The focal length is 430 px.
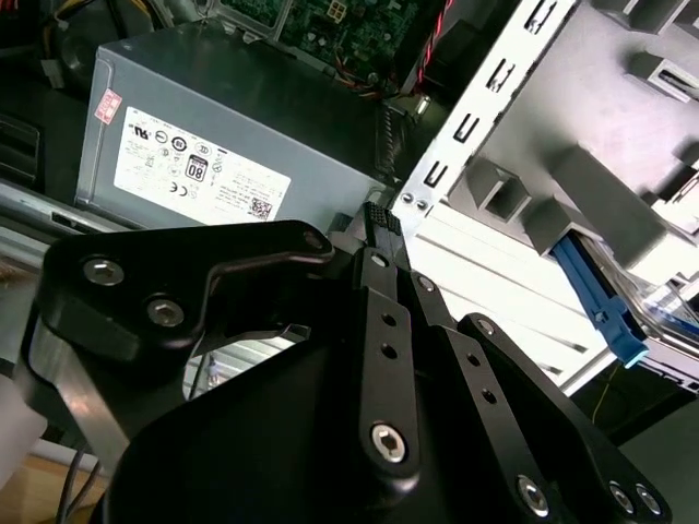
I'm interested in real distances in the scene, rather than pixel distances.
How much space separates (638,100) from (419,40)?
197mm

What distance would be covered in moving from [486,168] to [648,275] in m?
0.15

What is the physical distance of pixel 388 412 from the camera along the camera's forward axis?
69mm

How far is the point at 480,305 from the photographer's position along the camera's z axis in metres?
0.44

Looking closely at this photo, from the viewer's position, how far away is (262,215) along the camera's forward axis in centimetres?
21.3

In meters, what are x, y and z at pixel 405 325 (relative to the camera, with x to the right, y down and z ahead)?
(0.013, 0.015, 0.096)

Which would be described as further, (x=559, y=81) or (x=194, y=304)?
(x=559, y=81)

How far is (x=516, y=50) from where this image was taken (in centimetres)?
15.3

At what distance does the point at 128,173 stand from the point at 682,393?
203.3 centimetres

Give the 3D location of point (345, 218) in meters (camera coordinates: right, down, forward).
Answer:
(-0.001, -0.020, 0.209)

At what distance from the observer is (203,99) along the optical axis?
0.603 ft

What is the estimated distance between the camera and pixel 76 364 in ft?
0.22

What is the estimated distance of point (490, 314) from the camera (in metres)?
0.44

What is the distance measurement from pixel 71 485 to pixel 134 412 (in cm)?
56.6

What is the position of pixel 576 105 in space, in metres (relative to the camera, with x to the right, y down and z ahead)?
(0.171, -0.116, 0.322)

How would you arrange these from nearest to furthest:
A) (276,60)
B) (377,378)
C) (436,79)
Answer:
(377,378) < (436,79) < (276,60)

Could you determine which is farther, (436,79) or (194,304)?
(436,79)

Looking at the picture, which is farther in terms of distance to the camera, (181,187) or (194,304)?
(181,187)

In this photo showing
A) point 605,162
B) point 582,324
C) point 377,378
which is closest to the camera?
point 377,378

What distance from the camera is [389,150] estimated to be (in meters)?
0.24

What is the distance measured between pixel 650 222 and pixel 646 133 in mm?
138

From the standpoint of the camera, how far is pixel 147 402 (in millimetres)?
68

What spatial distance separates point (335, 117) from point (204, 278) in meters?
0.18
